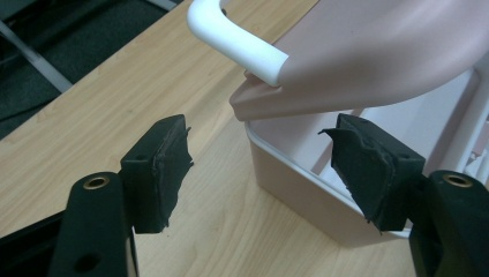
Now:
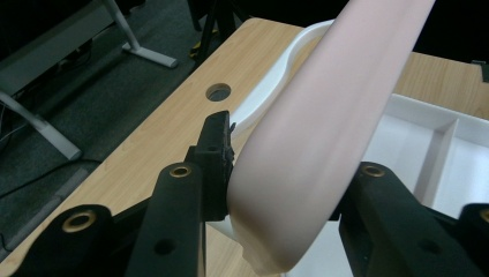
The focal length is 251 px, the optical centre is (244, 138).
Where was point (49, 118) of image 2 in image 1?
[42, 51]
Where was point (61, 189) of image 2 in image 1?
hidden
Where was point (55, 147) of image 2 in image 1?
[49, 80]
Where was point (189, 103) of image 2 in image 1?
[185, 22]
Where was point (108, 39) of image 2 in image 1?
out of view
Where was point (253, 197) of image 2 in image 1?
moved
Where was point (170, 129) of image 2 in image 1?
[163, 44]
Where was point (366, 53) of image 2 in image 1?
out of view
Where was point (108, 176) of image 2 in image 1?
[102, 79]
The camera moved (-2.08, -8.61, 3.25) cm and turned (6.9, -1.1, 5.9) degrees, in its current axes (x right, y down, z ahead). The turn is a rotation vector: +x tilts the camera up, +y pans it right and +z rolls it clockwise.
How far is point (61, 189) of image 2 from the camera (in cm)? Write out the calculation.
Same point in image 1: hidden, so can't triangulate
Estimated depth: about 121.1 cm
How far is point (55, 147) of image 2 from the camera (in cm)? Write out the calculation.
Same point in image 1: (49, 80)
Lens distortion: small
Without the rotation = (49, 80) rotated by (-6.9, 1.1, -5.9) degrees = (56, 131)
Disparity in y = 131 - 147 = -16 px
Pixels from centre = 131 - 138 = -7 px
Depth = (focal length * move down - pixels from centre * move ahead) / disparity = (251 * (-8.61) - (-7) * 3.25) / (-16) = (-2161.11 - (-22.75)) / (-16) = -2138.36 / (-16) = 133.6 cm
